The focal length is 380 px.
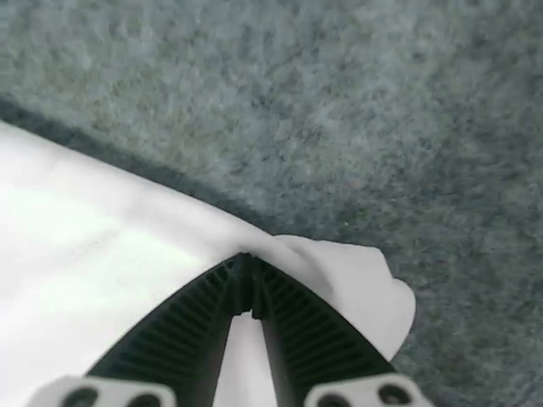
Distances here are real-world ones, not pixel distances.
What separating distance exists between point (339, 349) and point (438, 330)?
5.3 centimetres

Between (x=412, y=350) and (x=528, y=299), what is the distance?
0.041 meters

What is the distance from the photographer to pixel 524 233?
117 mm

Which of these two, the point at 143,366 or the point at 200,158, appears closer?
the point at 143,366

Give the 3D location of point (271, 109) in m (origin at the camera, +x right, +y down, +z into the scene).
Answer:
(-0.002, -0.025, 0.101)

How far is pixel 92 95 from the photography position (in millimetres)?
96

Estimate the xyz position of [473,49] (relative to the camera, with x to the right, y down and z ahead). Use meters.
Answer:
(0.050, -0.040, 0.099)

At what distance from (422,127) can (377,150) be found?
0.013m

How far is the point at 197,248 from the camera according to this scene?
12.8cm

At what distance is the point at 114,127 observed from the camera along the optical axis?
0.099 metres

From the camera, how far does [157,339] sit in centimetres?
9.0

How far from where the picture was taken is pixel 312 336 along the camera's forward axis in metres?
0.093

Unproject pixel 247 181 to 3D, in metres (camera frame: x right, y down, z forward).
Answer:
(-0.009, -0.006, 0.106)

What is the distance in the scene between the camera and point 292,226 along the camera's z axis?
111 mm

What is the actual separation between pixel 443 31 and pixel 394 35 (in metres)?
0.012

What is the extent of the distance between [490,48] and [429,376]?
4.11 inches

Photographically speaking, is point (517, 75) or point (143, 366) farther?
point (517, 75)

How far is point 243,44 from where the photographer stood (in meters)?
0.095

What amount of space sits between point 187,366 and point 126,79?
7.0 cm

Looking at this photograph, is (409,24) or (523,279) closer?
(409,24)

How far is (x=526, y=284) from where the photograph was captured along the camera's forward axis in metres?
0.122
